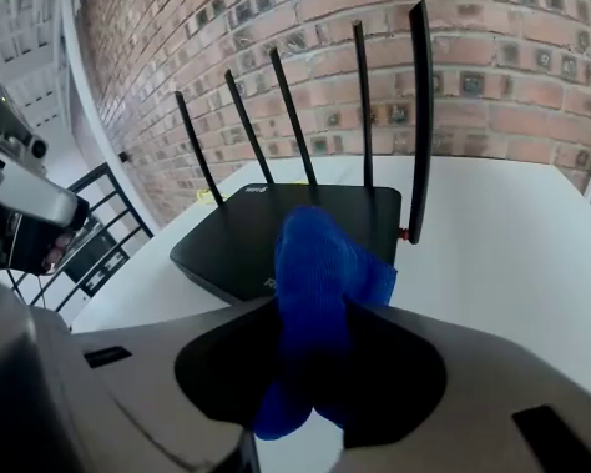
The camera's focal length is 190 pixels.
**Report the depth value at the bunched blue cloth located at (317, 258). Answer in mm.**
99mm.

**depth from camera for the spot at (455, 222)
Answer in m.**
0.192m.

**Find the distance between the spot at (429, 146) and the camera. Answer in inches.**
4.3in.

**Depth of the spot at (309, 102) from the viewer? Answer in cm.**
36.2cm.

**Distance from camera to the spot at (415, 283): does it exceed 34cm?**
No.

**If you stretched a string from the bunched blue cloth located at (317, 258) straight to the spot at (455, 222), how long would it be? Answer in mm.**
216mm.

